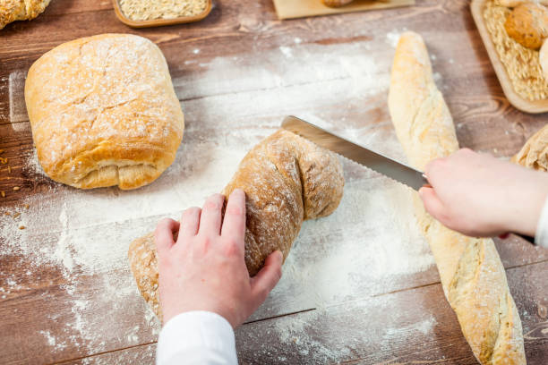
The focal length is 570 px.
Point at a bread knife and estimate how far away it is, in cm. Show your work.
Location: (362, 155)
Endpoints: (285, 119), (534, 239)
Apparent size = sqrt((534 - 285)^2 + (239 - 119)^2) = 276 px
True size ≈ 31.0 cm
Distance = focal length * true size / apparent size = 570 * 31.0 / 276 = 64.0 cm
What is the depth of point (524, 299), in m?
0.71
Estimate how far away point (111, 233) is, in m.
0.69
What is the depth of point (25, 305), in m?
0.65
